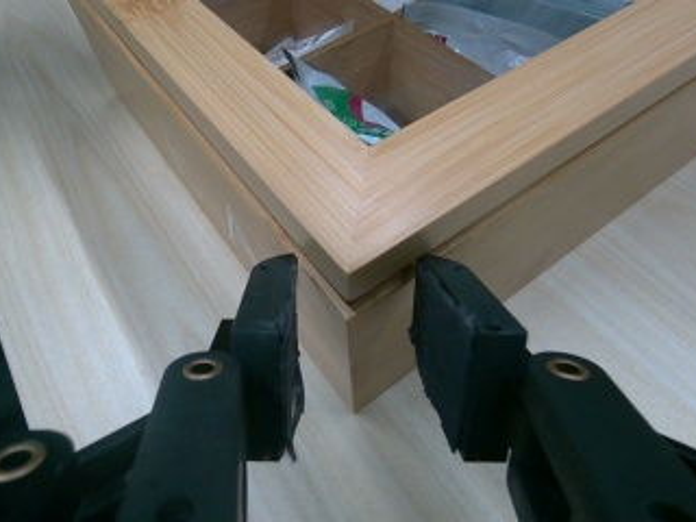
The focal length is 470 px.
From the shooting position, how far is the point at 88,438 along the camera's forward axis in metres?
0.161

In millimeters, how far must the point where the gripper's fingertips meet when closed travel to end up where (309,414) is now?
71

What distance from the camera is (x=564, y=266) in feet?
0.637

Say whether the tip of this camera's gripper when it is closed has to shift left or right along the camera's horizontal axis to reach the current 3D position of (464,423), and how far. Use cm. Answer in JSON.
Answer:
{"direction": "right", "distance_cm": 1.8}

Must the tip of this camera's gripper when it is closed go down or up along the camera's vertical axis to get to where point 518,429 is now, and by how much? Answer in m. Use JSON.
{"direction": "down", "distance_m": 0.019}

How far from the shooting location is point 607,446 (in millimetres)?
56

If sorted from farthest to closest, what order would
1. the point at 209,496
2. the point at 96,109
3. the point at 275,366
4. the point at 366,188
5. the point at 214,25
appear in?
the point at 96,109 → the point at 214,25 → the point at 366,188 → the point at 275,366 → the point at 209,496

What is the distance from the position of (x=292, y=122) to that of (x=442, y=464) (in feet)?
0.382

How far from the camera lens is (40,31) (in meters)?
0.309

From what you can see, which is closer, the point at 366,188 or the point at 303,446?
the point at 366,188

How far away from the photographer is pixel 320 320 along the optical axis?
0.356 ft

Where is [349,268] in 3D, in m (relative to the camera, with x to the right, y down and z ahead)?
(0.000, 0.001, 0.089)

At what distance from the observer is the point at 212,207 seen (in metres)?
0.184

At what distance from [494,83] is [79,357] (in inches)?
6.82

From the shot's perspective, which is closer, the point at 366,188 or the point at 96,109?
the point at 366,188

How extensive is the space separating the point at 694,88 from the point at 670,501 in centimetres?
13.9

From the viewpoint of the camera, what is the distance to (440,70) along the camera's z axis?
0.155 metres

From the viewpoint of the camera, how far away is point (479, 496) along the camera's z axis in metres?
0.150

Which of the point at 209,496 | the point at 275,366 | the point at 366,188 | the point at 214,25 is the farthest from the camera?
the point at 214,25

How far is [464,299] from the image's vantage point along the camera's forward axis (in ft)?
0.254

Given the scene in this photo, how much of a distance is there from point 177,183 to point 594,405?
0.207 metres

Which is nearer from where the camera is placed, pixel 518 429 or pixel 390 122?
pixel 518 429

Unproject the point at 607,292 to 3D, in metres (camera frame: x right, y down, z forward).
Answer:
(0.099, 0.012, 0.187)

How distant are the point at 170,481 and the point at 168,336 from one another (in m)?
0.143

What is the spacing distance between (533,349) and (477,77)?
0.097 metres

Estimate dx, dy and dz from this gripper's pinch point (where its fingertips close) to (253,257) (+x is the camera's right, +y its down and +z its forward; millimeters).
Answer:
(-34, -8, 50)

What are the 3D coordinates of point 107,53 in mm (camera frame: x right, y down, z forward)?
(-107, -93, 203)
